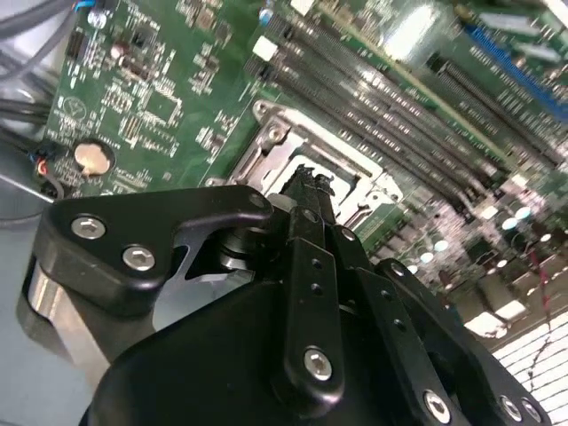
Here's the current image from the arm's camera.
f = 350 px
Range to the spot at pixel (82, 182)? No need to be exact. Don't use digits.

Two hundred sixteen millimetres.

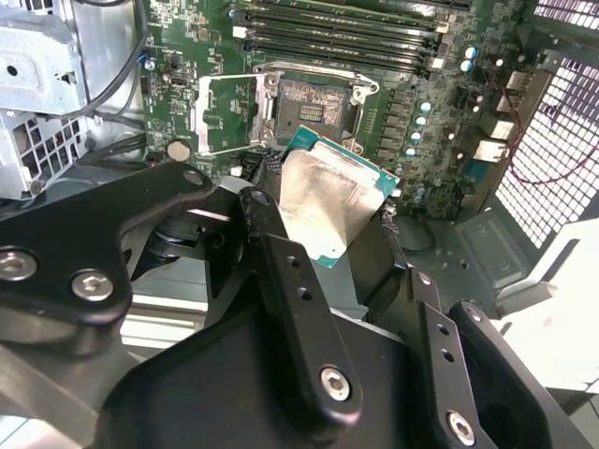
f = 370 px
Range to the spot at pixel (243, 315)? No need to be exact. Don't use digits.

Seventy-six millimetres.

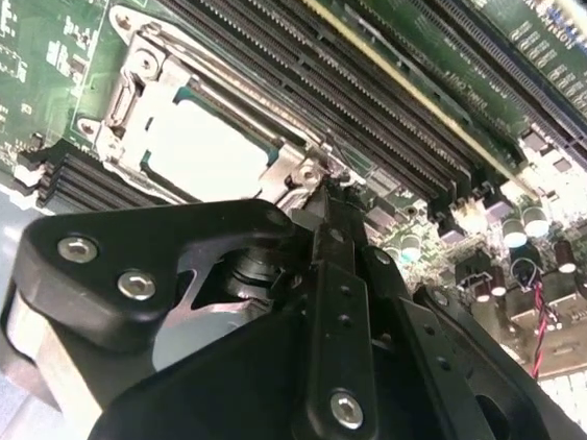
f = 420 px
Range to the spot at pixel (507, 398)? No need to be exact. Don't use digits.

Ninety millimetres.

